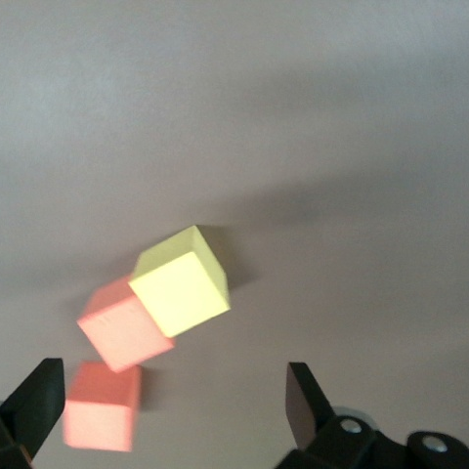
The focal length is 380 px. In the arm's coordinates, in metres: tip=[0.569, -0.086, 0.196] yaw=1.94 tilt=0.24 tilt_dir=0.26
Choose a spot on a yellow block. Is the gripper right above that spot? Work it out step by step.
Yellow block: pixel (179, 281)
Going straight down, the gripper lands at: (190, 260)
Offset right in the image ~ -0.009 m
Offset up in the image ~ -0.018 m
Image right, in the arm's axes = (cos(yaw), sin(yaw)) = (cos(1.94), sin(1.94)) = (-0.361, 0.933)
Image up, in the arm's axes = (-sin(yaw), cos(yaw)) = (-0.933, -0.361)
Move = offset right * image right + offset up * image up = -0.009 * (-0.361, 0.933) + (-0.018) * (-0.933, -0.361) = (0.020, -0.002) m
Target = tip + move = (0.569, -0.086) + (0.020, -0.002) = (0.589, -0.088) m
Length of the move = sqrt(0.020**2 + (-0.002)**2) = 0.02010 m
Lined up (within 0.02 m)? 0.02010 >= 0.02, so no
